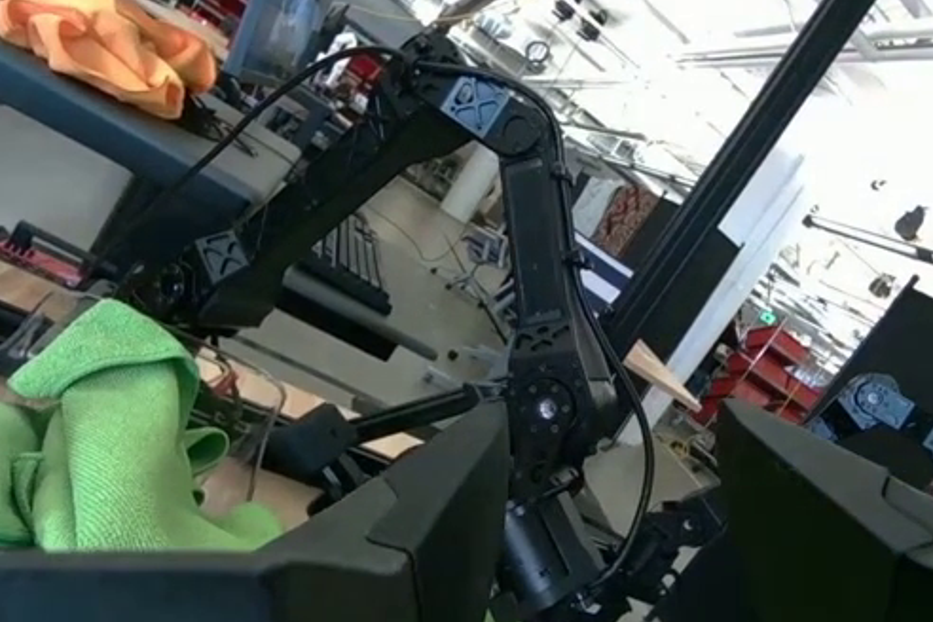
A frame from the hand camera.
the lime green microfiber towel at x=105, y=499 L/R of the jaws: left
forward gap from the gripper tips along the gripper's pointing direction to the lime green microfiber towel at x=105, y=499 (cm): 13.8
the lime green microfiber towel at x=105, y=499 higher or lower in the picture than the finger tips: lower
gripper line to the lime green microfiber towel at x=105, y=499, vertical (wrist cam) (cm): 12.0 down
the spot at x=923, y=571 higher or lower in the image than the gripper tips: lower
